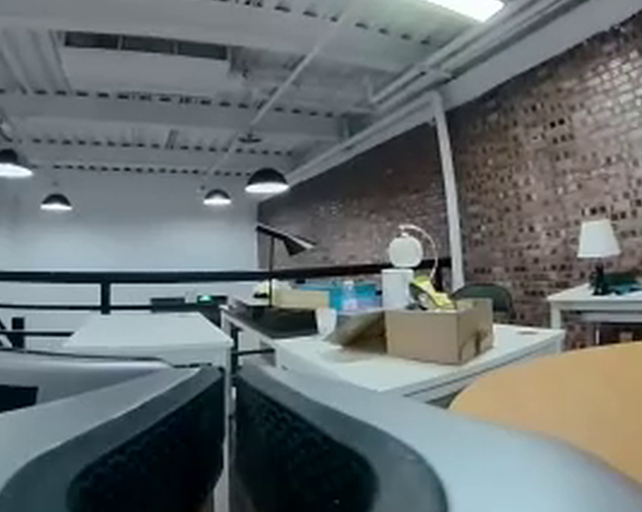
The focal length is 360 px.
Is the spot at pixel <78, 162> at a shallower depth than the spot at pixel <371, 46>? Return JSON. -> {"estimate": false}
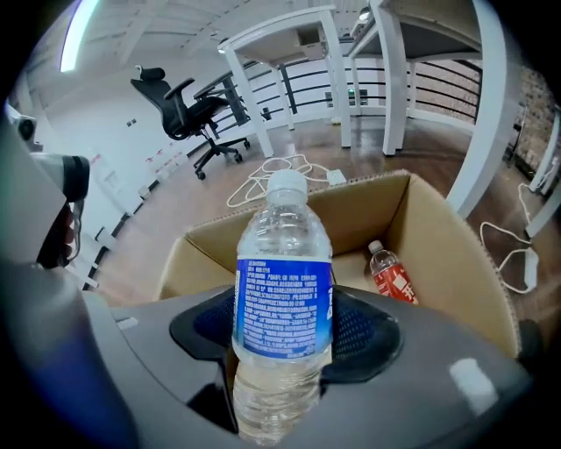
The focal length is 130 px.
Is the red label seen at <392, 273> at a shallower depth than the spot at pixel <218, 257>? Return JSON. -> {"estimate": true}
